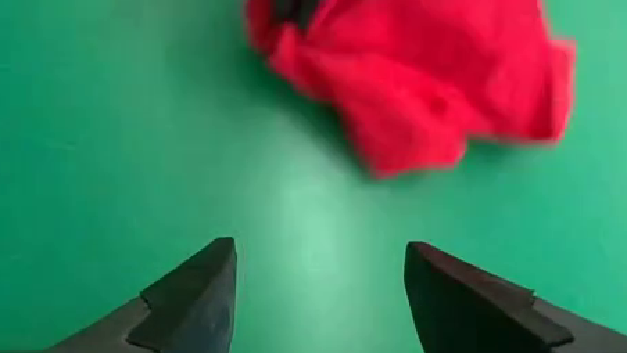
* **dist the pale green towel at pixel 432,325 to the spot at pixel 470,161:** No pale green towel in view
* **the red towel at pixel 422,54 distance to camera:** 11 in
